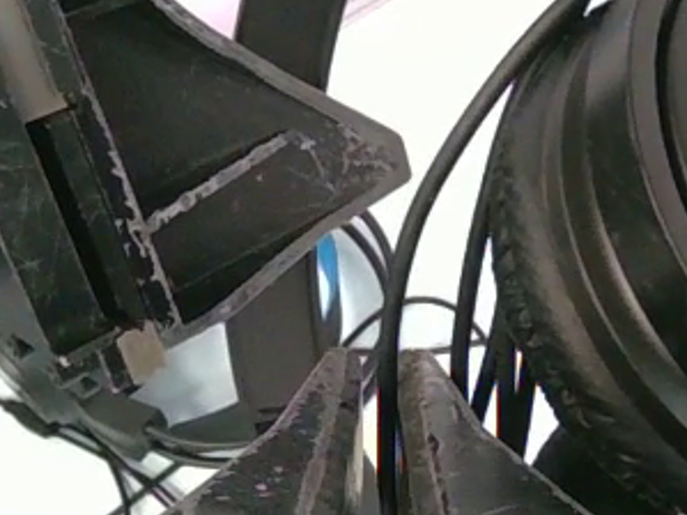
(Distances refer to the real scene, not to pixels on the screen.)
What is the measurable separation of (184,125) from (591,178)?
115mm

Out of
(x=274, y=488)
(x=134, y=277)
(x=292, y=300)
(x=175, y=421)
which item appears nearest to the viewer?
(x=274, y=488)

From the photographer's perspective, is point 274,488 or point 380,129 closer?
point 274,488

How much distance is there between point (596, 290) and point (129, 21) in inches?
4.61

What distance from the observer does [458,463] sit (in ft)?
0.32

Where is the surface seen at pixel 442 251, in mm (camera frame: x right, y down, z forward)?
(58, -3, 573)

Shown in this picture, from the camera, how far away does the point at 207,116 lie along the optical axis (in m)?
0.20

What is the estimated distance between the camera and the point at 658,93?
0.09m

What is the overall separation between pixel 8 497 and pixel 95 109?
407 mm

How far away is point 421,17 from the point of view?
68.9 centimetres

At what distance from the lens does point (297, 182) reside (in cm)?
21.2

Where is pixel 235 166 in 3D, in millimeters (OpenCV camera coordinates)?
(-21, -18, 197)

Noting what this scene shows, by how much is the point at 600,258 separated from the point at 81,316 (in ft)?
0.32

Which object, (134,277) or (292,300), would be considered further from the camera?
(292,300)

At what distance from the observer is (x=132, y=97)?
0.18m

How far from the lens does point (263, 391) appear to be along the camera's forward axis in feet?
0.72

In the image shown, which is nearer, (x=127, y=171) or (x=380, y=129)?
(x=127, y=171)

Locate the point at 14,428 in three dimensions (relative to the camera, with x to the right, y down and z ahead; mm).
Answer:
(-177, 92, 540)

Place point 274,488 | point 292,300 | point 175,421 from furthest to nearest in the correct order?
point 175,421
point 292,300
point 274,488

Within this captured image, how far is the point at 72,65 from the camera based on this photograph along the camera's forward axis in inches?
6.13

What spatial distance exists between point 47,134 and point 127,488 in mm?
382

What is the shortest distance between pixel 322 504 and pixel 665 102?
48 mm

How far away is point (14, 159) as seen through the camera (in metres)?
0.15
